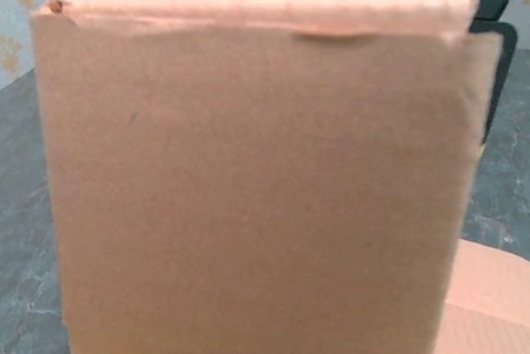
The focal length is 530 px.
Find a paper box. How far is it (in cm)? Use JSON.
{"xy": [265, 145], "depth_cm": 4.6}
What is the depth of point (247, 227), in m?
0.050
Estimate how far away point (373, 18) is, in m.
0.041
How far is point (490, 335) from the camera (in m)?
0.291
